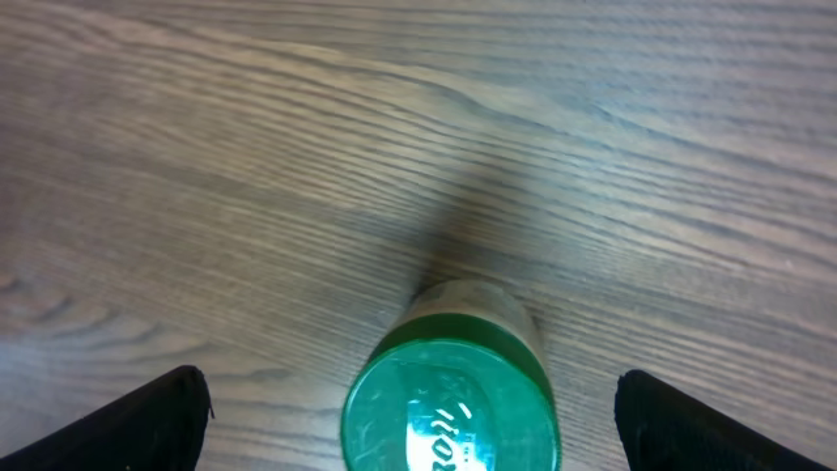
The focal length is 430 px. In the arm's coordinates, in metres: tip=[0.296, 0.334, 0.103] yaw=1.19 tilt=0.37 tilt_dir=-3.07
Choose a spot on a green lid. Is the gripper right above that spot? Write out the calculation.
Green lid: pixel (449, 412)
Where the gripper would land: (427, 353)
Gap right in the picture ~ 0.006 m
Gap up in the picture ~ -0.015 m
Picture right, in the arm's axes = (cos(yaw), sin(yaw)) = (cos(1.19), sin(1.19)) = (0.372, 0.928)
Picture up, in the arm's axes = (-sin(yaw), cos(yaw)) = (-0.928, 0.372)
Move = gap right * picture right + gap up * picture up = 0.006 * (0.372, 0.928) + (-0.015) * (-0.928, 0.372) = (0.016, 0.000) m
Goal = tip + move = (0.296, 0.334) + (0.016, 0.000) = (0.312, 0.334) m
Distance to move = sqrt(0.016**2 + 0.000**2) = 0.016 m
Lined up (within 0.02 m)? 0.016 < 0.02, so yes
